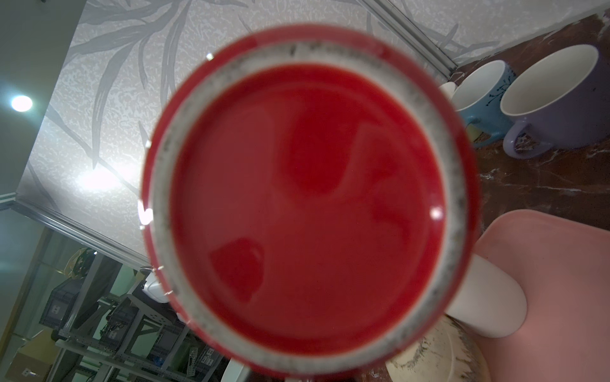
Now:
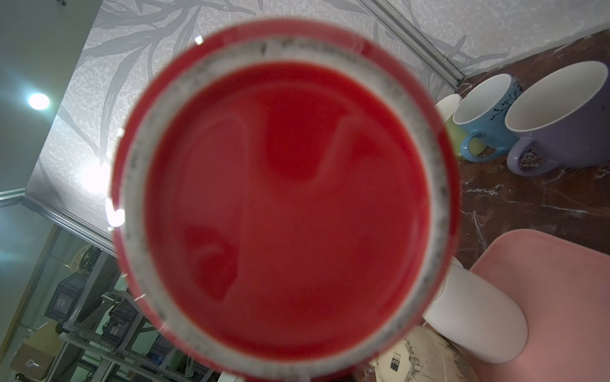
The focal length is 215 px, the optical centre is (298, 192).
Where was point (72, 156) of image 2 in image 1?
[63, 158]
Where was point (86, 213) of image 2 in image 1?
[81, 215]
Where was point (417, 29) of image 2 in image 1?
[410, 19]
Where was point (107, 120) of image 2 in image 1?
[99, 120]
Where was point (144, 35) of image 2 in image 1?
[133, 30]
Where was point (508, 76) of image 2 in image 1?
[502, 63]
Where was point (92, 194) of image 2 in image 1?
[86, 195]
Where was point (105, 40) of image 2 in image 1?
[93, 36]
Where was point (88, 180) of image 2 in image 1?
[81, 181]
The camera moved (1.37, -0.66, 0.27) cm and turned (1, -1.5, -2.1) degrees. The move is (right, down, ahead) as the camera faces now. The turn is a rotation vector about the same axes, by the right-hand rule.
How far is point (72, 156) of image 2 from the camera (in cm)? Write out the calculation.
Match in image 1: (63, 158)
Lens distortion: small
Corrected for the turn = (63, 158) rotated by (-1, 1.5, 2.1) degrees = (77, 154)
Disparity in x = 77 − 72 = 5 px, too small to triangulate
Depth by eye ≈ 65.4 cm
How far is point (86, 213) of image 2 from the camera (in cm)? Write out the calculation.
Match in image 1: (81, 215)
Lens distortion: small
Corrected for the turn = (81, 215) rotated by (-1, 1.5, 2.1) degrees = (91, 210)
Disparity in x = 91 − 86 = 5 px, too small to triangulate
Depth by eye ≈ 69.4 cm
